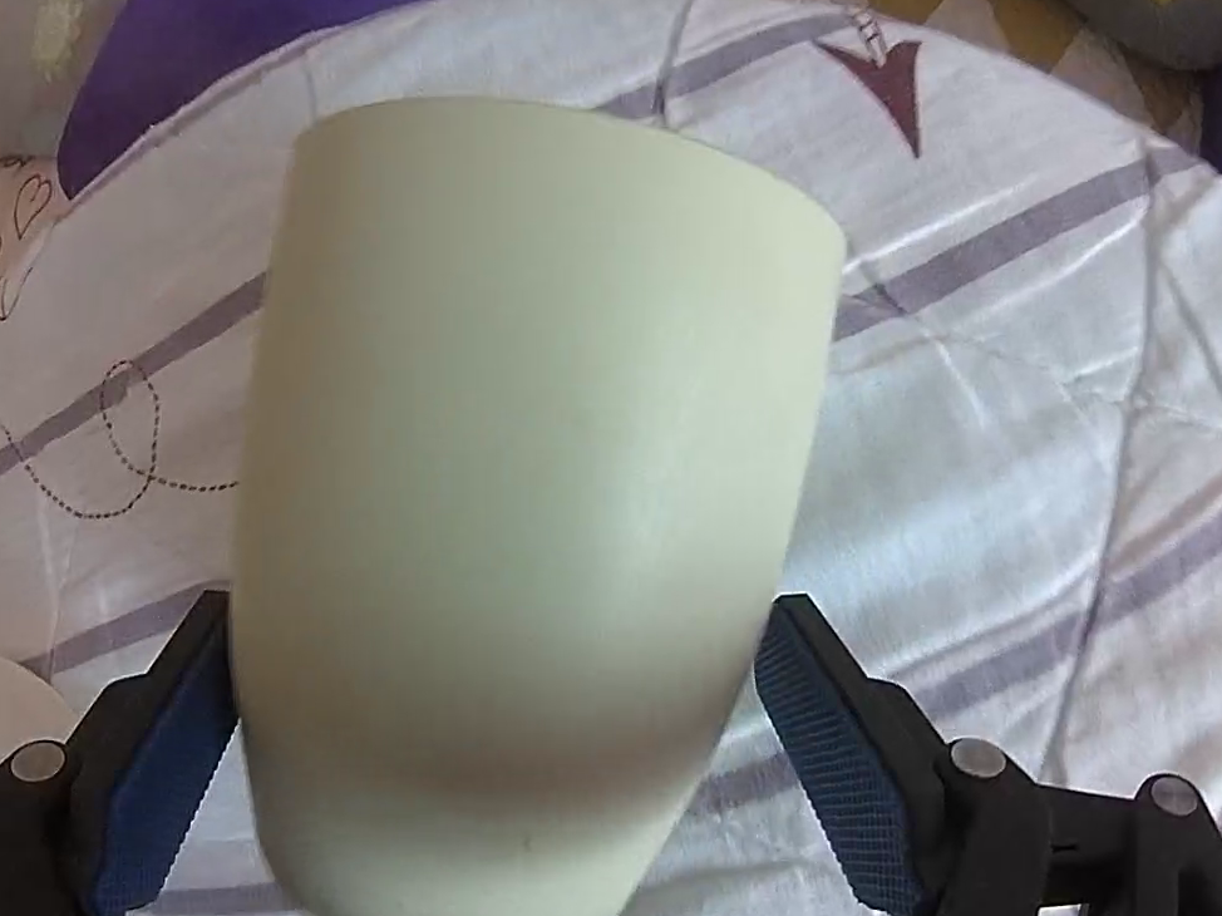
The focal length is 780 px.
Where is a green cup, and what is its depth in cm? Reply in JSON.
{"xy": [530, 537], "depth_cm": 7.6}
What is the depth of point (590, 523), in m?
0.077
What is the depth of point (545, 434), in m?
0.076
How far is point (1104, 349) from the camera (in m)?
0.110
